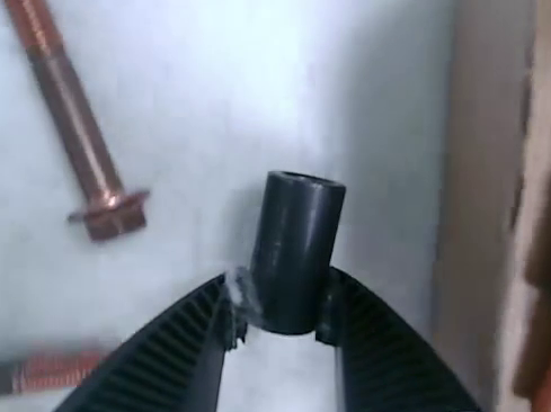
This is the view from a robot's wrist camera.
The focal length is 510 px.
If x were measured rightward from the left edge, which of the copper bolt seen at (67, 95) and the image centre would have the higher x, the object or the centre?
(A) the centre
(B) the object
A
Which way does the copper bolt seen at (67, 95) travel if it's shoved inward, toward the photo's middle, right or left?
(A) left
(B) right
B
